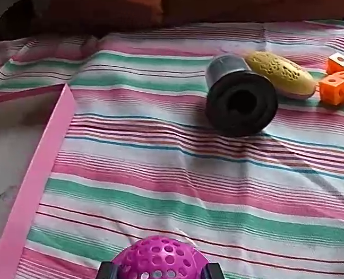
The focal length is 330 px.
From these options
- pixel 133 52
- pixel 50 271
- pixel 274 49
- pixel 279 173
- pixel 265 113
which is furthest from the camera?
pixel 133 52

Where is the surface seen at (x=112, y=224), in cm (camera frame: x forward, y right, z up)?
(22.0, -4.1, -5.9)

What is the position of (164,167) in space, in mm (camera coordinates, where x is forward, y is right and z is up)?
(251, -6, -21)

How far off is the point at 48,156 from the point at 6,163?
0.194 feet

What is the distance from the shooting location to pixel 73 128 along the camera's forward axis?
0.297 metres

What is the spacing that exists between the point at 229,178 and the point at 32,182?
0.487ft

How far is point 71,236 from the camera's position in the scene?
0.711 ft

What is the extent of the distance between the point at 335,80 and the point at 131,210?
0.703ft

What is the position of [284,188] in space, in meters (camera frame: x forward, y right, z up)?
(0.225, 0.082, -0.034)

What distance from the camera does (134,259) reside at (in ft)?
0.361

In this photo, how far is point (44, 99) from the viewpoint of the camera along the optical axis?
31.1cm

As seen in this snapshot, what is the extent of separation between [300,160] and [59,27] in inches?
15.19

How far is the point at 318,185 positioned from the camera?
22.2cm

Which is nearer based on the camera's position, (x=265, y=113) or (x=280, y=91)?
(x=265, y=113)

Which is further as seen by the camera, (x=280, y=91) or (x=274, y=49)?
(x=274, y=49)

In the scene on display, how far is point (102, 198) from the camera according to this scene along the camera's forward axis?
0.237 metres

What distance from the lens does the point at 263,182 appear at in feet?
0.756

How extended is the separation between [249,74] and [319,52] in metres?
0.144

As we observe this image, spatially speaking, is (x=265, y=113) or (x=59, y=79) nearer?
(x=265, y=113)

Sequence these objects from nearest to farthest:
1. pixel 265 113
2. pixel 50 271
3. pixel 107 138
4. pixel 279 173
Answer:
pixel 50 271
pixel 279 173
pixel 265 113
pixel 107 138

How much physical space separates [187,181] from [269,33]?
0.781 ft

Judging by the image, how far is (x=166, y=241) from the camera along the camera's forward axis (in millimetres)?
115

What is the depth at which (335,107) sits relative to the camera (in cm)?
27.8
